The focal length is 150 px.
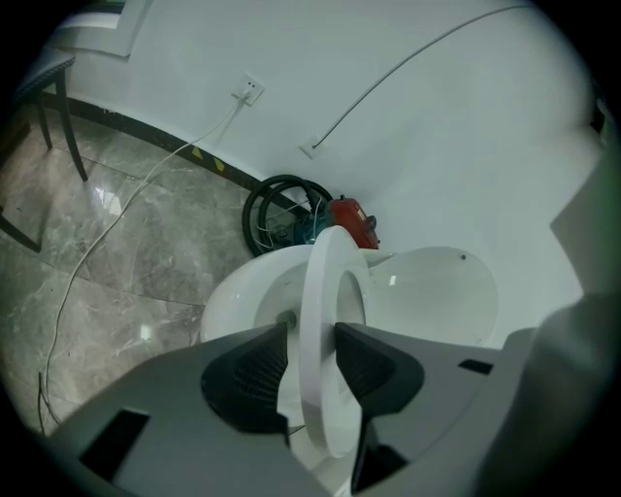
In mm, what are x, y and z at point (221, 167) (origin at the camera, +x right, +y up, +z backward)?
(-429, 401, -589)

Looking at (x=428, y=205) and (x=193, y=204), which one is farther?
(x=428, y=205)

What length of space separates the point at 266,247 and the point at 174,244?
391mm

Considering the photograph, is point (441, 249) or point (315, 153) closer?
point (441, 249)

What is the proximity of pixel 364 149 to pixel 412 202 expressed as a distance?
1.481 ft

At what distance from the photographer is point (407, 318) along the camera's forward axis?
39.2 cm

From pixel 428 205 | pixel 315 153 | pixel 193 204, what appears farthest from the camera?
pixel 428 205

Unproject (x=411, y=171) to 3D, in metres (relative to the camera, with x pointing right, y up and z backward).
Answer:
(0.581, 0.453, -0.681)

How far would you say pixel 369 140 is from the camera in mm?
545

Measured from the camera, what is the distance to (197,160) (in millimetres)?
524

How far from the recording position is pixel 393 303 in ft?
1.388

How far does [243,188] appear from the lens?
2.352ft

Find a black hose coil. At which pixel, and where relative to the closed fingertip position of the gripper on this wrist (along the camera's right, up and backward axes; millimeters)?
[282,210], offset (-182, 305, -782)

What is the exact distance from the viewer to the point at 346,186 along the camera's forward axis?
800 millimetres

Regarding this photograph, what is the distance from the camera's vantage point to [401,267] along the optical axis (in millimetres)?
429

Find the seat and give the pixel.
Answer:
(317, 282)

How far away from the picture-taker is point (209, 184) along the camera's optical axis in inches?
22.72

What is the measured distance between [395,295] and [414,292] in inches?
2.49

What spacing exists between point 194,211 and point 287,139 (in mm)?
496
